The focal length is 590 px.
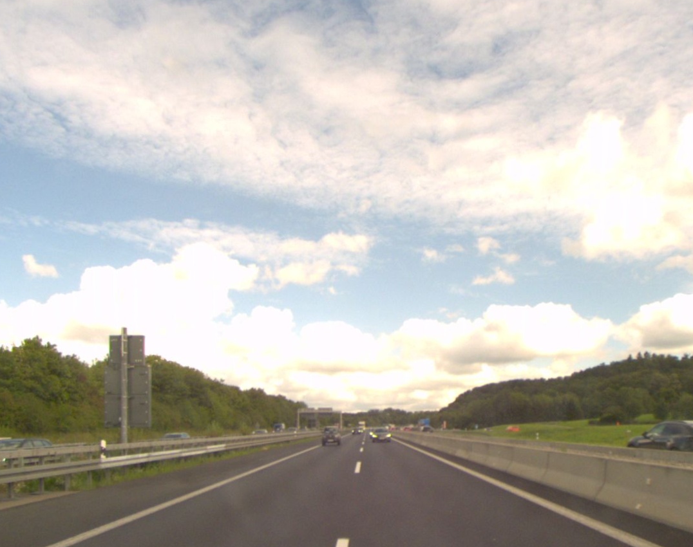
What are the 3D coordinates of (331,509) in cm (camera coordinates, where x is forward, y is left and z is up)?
(1095, 31, -463)

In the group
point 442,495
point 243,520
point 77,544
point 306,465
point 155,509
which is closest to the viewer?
point 77,544

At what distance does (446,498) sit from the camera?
12063 mm

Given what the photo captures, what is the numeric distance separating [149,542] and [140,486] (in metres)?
9.23

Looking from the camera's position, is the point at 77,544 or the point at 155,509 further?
the point at 155,509

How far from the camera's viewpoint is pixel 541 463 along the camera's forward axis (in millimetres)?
13948

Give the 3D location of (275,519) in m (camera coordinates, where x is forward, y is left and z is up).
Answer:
(10.05, 1.30, -4.41)

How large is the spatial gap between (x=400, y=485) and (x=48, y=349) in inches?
2699

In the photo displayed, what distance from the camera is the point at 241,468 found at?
22992 mm

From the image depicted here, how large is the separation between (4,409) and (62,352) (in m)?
14.9

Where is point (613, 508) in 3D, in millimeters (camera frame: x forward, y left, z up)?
(9169, -4586, -3918)

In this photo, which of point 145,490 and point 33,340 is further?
point 33,340

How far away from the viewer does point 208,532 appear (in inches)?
352

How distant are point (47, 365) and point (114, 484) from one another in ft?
192

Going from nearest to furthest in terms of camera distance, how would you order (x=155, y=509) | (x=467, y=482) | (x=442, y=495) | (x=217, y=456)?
1. (x=155, y=509)
2. (x=442, y=495)
3. (x=467, y=482)
4. (x=217, y=456)

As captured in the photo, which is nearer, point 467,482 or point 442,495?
point 442,495

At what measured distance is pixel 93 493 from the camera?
1532 cm

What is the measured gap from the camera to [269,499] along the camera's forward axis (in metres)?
12.9

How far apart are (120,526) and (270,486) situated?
21.1 ft

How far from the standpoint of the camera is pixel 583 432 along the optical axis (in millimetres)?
65839

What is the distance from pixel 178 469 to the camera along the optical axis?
23.2m

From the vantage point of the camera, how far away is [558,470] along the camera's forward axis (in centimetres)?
1270

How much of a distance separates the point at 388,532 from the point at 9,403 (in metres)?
63.2
